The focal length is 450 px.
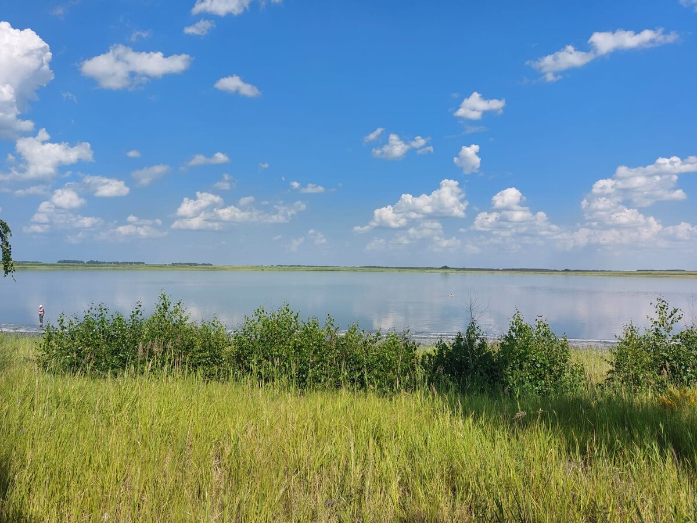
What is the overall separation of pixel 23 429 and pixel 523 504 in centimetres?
452

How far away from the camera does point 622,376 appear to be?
9000 millimetres

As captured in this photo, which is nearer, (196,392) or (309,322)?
(196,392)

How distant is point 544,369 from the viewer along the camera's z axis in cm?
871

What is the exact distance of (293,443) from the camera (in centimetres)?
448

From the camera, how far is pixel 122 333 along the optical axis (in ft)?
31.0

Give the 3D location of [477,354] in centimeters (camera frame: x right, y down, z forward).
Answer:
(266, 192, 929)

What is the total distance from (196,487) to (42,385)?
3.79 m

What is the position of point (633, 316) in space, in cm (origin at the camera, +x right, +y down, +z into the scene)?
(2384, 463, 3762)

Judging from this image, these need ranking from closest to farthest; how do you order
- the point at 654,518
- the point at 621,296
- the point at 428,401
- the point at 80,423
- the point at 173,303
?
the point at 654,518, the point at 80,423, the point at 428,401, the point at 173,303, the point at 621,296

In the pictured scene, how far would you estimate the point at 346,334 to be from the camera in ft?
30.1

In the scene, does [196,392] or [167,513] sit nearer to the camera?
[167,513]

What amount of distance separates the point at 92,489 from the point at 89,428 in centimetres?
130

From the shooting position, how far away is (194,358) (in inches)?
354

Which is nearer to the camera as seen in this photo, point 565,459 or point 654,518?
point 654,518

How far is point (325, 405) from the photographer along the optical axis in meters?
5.75

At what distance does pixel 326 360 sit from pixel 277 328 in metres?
1.29

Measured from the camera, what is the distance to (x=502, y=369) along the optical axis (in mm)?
8742

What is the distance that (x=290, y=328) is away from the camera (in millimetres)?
9289

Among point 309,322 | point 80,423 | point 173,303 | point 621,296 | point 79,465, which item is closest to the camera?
point 79,465

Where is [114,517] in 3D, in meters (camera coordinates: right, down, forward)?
(-1.71, 1.88, 3.30)

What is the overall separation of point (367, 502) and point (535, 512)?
1207mm

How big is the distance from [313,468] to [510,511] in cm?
169
